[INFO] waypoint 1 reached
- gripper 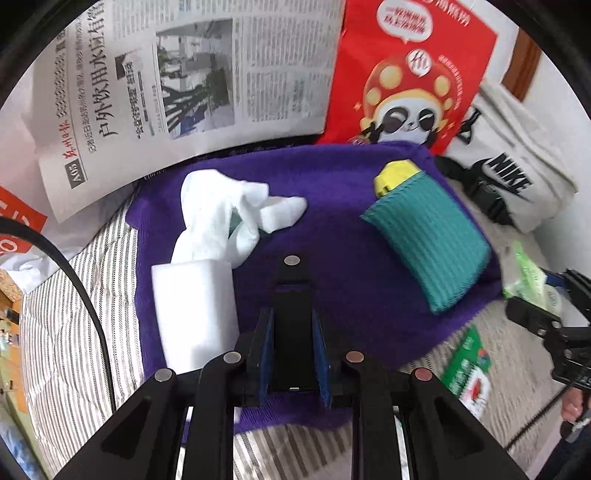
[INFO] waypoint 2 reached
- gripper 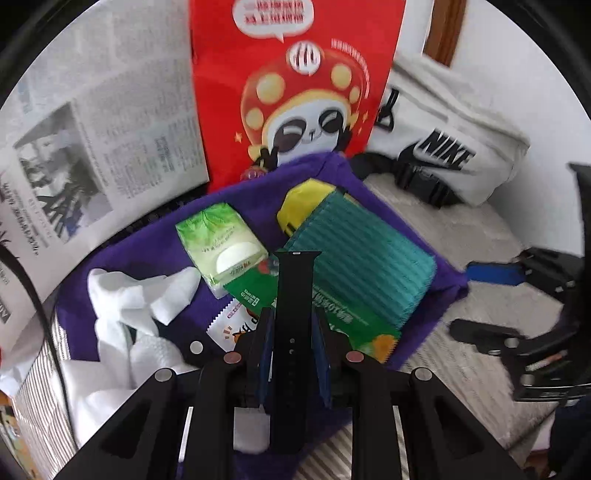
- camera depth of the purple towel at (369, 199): 8.9 inches
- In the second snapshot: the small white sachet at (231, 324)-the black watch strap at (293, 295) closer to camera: the black watch strap
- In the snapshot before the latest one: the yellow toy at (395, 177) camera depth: 8.1 inches
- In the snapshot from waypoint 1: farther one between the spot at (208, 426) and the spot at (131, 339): the spot at (131, 339)
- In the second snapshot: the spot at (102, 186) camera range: 5.0 inches
